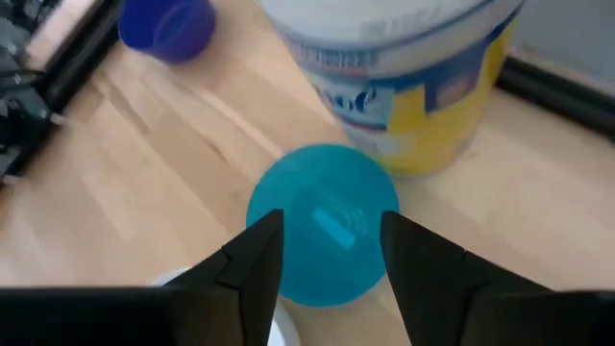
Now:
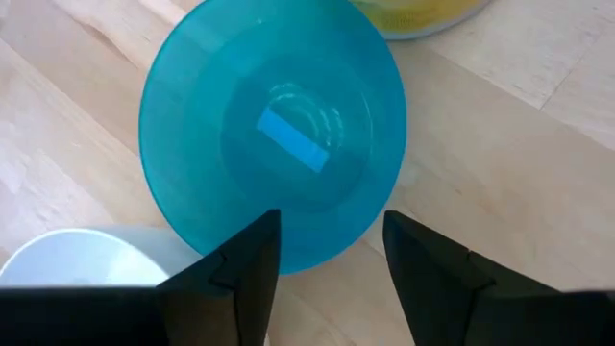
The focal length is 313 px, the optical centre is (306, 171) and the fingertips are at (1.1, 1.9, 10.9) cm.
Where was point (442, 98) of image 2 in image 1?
[426, 212]
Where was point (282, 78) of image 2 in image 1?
[327, 190]
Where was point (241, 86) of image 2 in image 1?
[302, 191]
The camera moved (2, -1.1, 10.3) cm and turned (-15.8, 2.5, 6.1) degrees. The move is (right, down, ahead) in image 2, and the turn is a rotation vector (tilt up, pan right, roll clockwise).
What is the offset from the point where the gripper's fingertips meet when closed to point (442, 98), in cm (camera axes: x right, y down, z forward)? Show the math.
In image 1: (426, 212)
Lens distortion: small
Without the rotation = (426, 212) rotated by (15.8, -2.5, -6.1) degrees = (410, 113)
Shift in x = 410 − 442 = -32 px
Pixels from centre = 410 − 306 = 104 px
Depth = (focal length × move right − pixels from centre × move ahead) ÷ shift = (313 × 2 − 104 × 10.3) ÷ (-32) = (626 − 1071.2) ÷ (-32) = -445.2 ÷ (-32) = 13.9 cm
Right of the camera = (x − centre x) × depth ÷ focal length = (442 − 306) × 13.9 ÷ 313 = 6.0 cm
Down from the camera = (y − centre y) × depth ÷ focal length = (98 − 171) × 13.9 ÷ 313 = -3.2 cm
From the fingertips = (right, down, depth) − fingertips = (6.0, -3.2, 13.9) − (1.1, 1.9, 10.9) = (4.9, -5.1, 3.0) cm
Between the fingers? no
